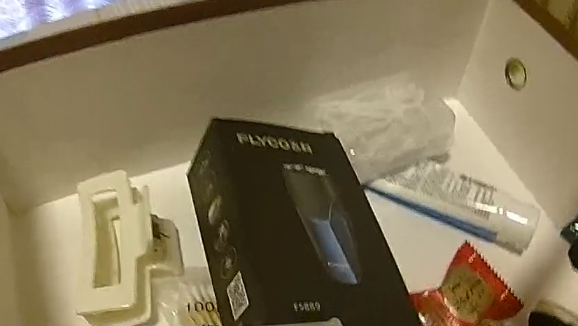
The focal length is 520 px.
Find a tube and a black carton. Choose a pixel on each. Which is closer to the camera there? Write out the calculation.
Tube: pixel (430, 189), depth ~ 30.2 cm
Black carton: pixel (293, 243), depth ~ 22.8 cm
Comparison: 22.8 < 30.2
Answer: black carton
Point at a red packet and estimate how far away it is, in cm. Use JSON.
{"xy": [472, 294], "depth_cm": 25.2}
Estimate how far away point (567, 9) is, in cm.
69.3
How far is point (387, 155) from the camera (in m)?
0.31
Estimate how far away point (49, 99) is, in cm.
26.0
